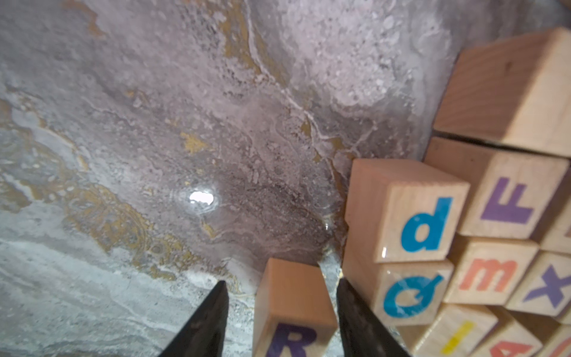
1. depth of pixel (176, 201)
(Unit: mm) Just the number.
90
2. From this vantage point, how far off is pixel (361, 70) in mm? Just the number.
79
3. Find the depth of pixel (188, 169). (Unit: mm) Just the number.
86
4. Compare pixel (170, 47) with pixel (163, 329): which one is closer to the camera?
pixel (170, 47)
5. Judge whether pixel (458, 84) lies more than 180 mm away from the camera.
No
6. From the camera, how far is pixel (76, 59) in mm? Just the number.
70
